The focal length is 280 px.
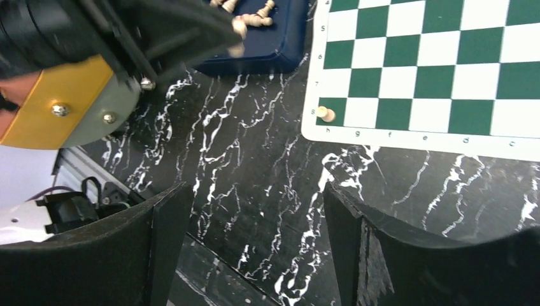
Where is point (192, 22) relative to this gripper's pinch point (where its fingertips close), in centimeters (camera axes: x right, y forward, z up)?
(-5.2, 6.0, 11.9)

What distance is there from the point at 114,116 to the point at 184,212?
445 millimetres

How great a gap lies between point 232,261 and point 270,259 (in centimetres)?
6.6

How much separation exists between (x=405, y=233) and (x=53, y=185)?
84.1 cm

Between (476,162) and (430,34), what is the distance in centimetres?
14.8

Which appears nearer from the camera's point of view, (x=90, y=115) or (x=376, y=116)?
(x=376, y=116)

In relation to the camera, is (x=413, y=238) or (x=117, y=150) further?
(x=117, y=150)

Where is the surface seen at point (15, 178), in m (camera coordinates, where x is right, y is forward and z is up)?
(-0.572, 0.612, -0.051)

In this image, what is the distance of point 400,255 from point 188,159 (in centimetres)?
44.1

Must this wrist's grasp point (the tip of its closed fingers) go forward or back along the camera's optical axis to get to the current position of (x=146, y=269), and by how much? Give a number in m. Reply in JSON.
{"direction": "back", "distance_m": 0.053}

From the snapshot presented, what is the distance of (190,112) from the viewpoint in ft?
1.551

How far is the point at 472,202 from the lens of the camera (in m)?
0.278

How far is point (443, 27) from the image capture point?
0.979 ft

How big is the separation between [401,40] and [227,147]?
10.79 inches

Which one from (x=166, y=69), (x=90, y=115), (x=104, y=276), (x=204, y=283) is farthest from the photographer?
(x=90, y=115)

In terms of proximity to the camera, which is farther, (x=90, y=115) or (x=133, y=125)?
(x=133, y=125)

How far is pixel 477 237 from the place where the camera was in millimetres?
274

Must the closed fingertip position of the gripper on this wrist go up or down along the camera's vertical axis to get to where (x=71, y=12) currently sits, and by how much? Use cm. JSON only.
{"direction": "up", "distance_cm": 11.0}

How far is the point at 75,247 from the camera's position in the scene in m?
0.062

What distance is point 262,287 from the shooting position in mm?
387

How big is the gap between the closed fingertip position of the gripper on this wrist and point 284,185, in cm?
23.4

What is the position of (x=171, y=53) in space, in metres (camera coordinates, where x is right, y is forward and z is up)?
(-0.081, 0.225, 0.084)

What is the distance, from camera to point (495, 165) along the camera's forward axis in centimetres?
27.1

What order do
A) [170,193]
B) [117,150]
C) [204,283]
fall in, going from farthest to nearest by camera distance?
[117,150]
[204,283]
[170,193]

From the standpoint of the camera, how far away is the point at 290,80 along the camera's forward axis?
0.386m

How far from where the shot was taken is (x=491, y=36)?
27.8cm

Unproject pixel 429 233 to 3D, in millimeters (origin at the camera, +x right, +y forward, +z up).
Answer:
(46, 80, -23)
